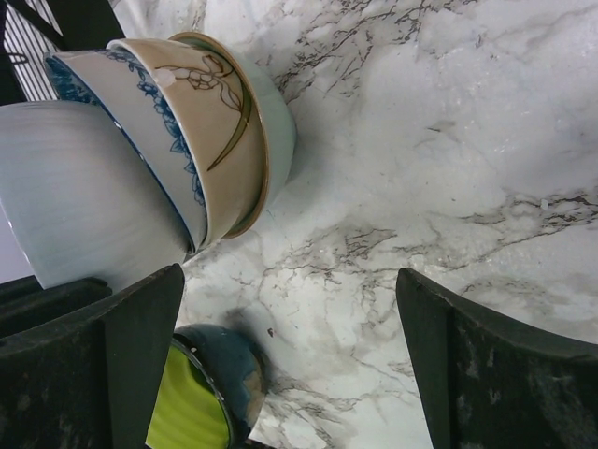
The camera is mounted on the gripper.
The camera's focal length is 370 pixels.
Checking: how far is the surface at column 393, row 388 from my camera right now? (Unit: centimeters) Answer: 26.1cm
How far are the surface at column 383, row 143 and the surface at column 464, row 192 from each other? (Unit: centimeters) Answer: 5.2cm
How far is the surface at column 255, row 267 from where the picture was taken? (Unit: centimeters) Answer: 32.3cm
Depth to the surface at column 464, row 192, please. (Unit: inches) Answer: 7.4in
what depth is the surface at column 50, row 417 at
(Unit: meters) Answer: 0.072m
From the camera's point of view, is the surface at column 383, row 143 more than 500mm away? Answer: No
